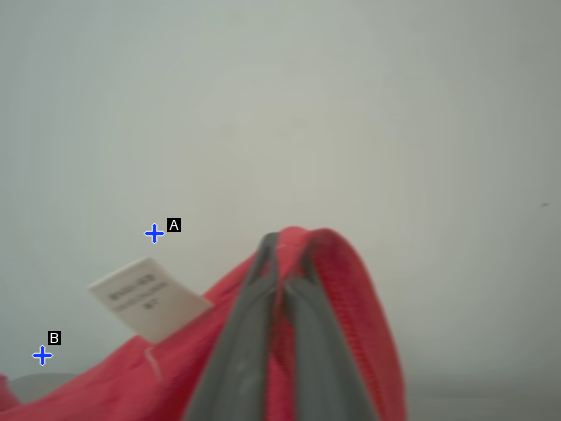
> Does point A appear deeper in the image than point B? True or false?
False.
